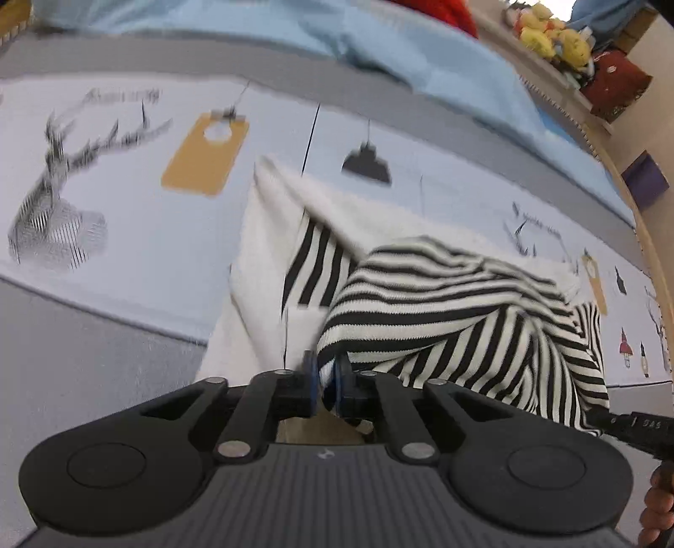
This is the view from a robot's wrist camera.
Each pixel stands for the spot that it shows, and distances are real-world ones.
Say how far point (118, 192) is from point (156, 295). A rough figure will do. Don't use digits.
eleven centimetres
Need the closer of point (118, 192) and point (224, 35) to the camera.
point (118, 192)
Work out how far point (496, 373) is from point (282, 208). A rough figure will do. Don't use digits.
twenty-two centimetres
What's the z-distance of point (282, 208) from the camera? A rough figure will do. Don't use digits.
twenty-six centimetres
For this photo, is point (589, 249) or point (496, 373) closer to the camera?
point (496, 373)
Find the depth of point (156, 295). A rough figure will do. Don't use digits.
twenty centimetres
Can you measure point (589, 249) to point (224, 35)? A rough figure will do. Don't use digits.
seventy-five centimetres
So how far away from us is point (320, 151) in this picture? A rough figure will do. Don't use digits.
thirty-one centimetres
